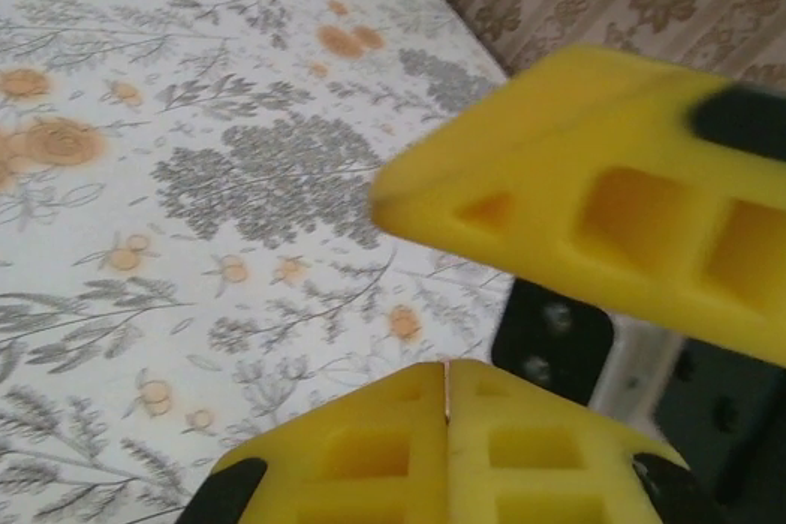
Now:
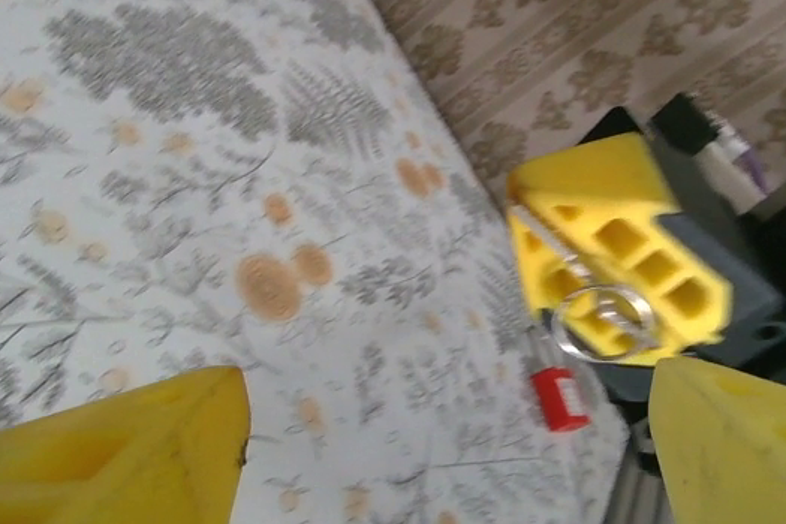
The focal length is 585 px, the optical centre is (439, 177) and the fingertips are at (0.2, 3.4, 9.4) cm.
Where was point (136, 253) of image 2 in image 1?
[248, 411]
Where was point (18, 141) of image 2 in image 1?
[124, 305]
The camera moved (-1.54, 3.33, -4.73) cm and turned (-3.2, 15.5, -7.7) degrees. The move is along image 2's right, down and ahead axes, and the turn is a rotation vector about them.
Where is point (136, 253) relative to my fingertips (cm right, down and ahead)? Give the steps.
Same point in image 1: (248, 411)
Lens distortion: small
Corrected for the turn = (248, 411) rotated by (3.2, -15.5, 7.7) degrees = (24, 363)
Disparity in x = 24 - 136 = -112 px
Pixels from centre = 24 - 439 = -415 px
Depth = (focal length · move right - pixels from centre · move ahead) / disparity = (585 · (-1.54) - (-415) · (-4.73)) / (-112) = (-900.9 - 1962.95) / (-112) = -2863.85 / (-112) = 25.6 cm
Right of the camera = (x - centre x) · depth / focal length = (136 - 439) · 25.6 / 585 = -13.3 cm
Down from the camera = (y - centre y) · depth / focal length = (253 - 177) · 25.6 / 585 = 3.3 cm
Offset = (right, down, depth) - fingertips = (-13.3, 3.3, 25.6) - (0.2, 3.4, 9.4) = (-13.5, -0.1, 16.2) cm
Is that point where the fingertips would close? no
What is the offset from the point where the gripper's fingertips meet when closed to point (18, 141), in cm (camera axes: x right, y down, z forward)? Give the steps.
Same point in image 1: (124, 305)
Lens distortion: small
Corrected for the turn = (124, 305) rotated by (3.2, -15.5, 7.7) degrees = (-134, 231)
Disparity in x = -134 - 18 = -152 px
Pixels from centre = -134 - 439 = -573 px
Depth = (focal length · move right - pixels from centre · move ahead) / disparity = (585 · (-1.54) - (-573) · (-4.73)) / (-152) = (-900.9 - 2710.29) / (-152) = -3611.19 / (-152) = 23.8 cm
Right of the camera ≈ -17.3 cm
Down from the camera ≈ -1.5 cm
Offset = (right, down, depth) - fingertips = (-17.3, -1.5, 23.8) - (0.2, 3.4, 9.4) = (-17.5, -4.9, 14.4) cm
Is that point where the fingertips would close? no
